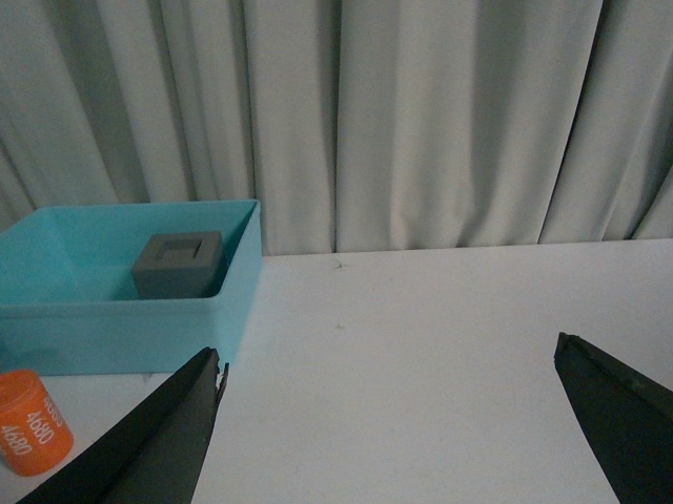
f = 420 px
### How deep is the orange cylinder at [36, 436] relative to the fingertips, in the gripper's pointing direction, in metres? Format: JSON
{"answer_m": 0.144}

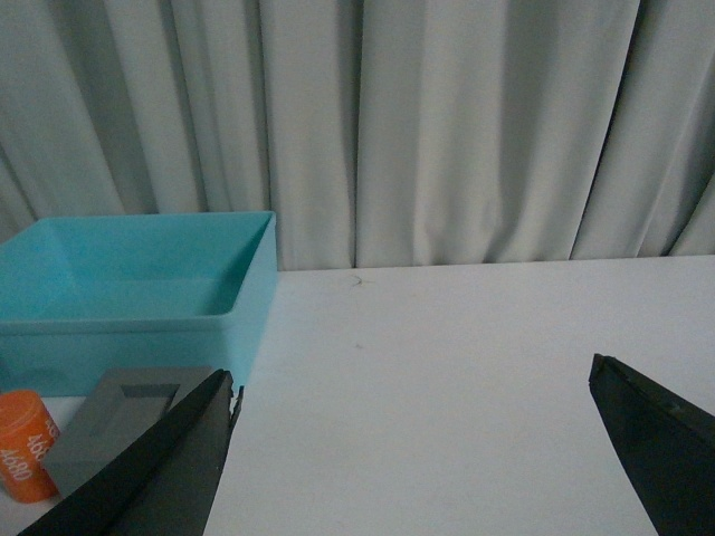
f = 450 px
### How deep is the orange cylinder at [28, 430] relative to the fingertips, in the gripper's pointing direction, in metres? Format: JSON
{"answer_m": 0.150}

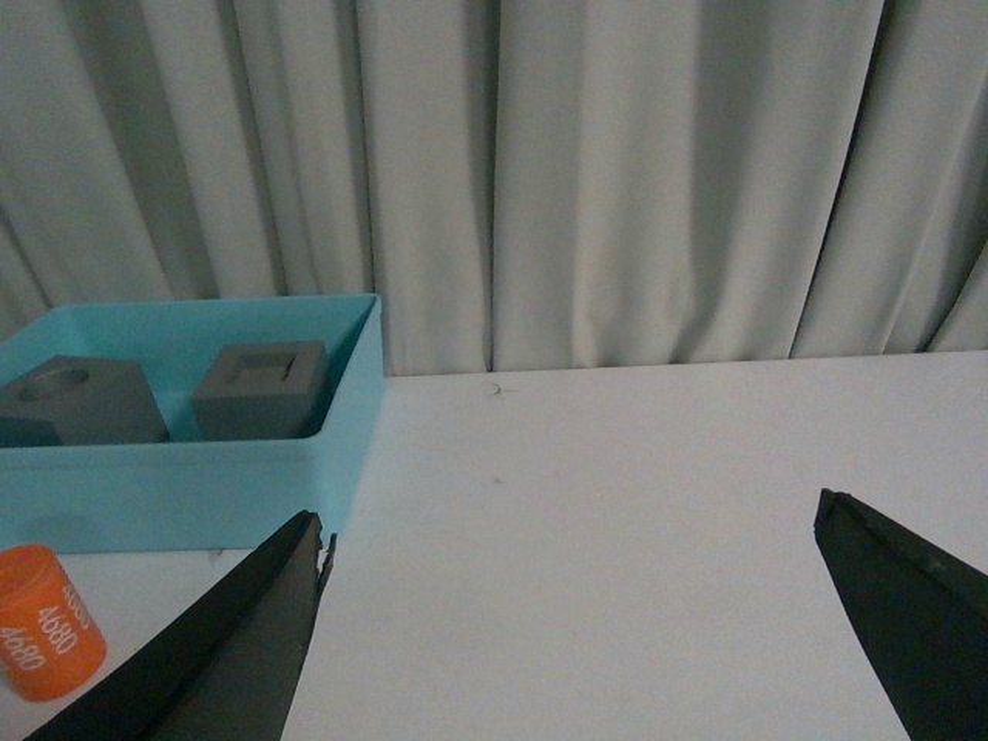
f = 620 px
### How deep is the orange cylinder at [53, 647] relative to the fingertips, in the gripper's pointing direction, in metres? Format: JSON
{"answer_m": 0.142}

